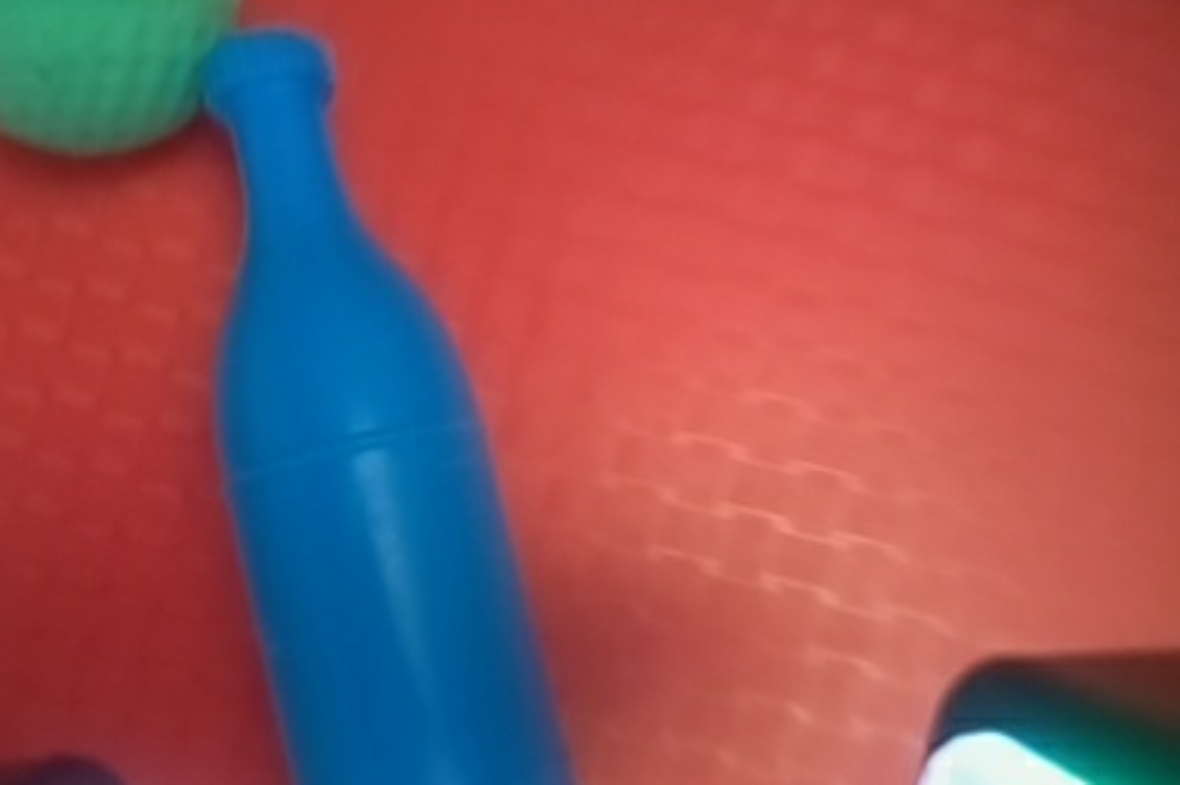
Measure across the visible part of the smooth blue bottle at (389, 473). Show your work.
True size ≈ 2.9 cm
Edge pixels: (236, 512), (484, 450)
Apparent size = √((484 - 236)² + (512 - 450)²) = 256 px
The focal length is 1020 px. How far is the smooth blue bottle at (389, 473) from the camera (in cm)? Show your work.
Distance from the camera = focal length × true size / apparent size = 1020 × 2.9 / 256 = 11.6 cm
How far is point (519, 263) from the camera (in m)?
0.15
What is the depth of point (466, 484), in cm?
11.6
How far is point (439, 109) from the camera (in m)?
0.15
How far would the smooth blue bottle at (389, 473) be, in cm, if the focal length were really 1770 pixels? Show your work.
Distance from the camera = focal length × true size / apparent size = 1770 × 2.9 / 256 = 20.1 cm
